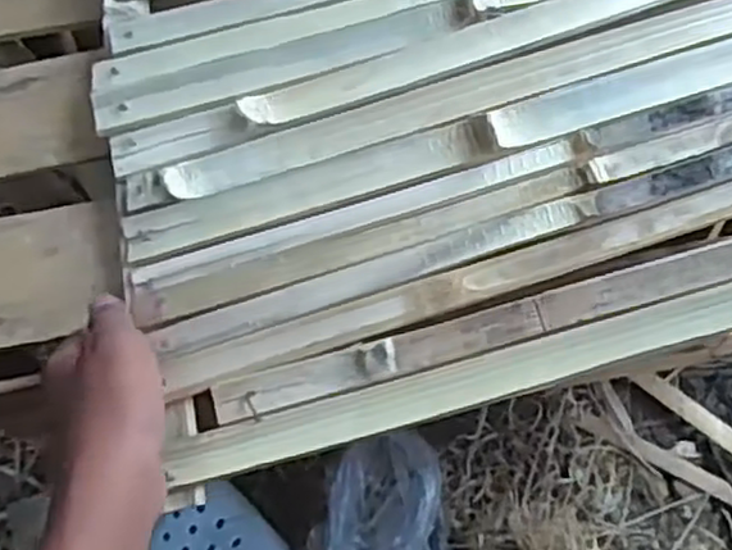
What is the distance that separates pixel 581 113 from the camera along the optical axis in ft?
1.729

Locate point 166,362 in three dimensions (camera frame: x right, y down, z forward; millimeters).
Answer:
(-114, 48, 522)

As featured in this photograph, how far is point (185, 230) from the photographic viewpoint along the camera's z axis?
543mm

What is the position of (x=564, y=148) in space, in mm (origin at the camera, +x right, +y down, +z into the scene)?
(126, -80, 523)

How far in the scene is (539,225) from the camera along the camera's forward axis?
1.689 ft

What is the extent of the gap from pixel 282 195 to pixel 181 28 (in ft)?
0.487

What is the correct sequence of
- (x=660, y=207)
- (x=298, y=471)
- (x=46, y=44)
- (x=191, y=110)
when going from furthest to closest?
(x=298, y=471), (x=46, y=44), (x=191, y=110), (x=660, y=207)

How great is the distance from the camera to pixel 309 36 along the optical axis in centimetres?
57.6

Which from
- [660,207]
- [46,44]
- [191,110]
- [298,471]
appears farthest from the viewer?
[298,471]

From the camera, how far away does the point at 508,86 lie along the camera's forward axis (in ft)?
1.798

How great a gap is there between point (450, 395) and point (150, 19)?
1.096ft

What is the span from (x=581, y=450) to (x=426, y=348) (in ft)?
1.262

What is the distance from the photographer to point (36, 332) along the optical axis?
1.861ft

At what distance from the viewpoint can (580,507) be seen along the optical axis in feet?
2.646

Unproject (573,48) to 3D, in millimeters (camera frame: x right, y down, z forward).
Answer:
(141, -153, 550)

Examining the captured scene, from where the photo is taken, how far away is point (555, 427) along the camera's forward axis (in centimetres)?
82.7

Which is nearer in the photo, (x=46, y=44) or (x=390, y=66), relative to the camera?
(x=390, y=66)

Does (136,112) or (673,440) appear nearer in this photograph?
(136,112)

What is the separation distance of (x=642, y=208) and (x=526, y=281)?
0.085 meters

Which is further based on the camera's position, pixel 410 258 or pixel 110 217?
pixel 110 217

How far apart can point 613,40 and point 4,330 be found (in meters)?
0.433

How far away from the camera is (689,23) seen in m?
0.545

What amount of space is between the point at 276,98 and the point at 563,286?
222mm
